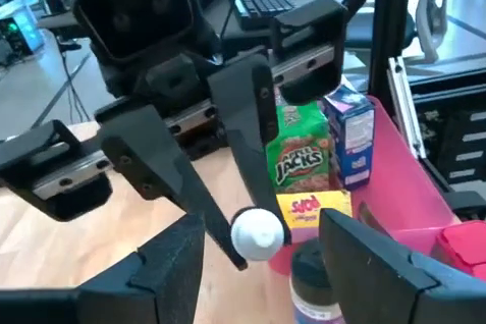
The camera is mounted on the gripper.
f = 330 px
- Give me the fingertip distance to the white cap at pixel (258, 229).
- 0.4 centimeters.
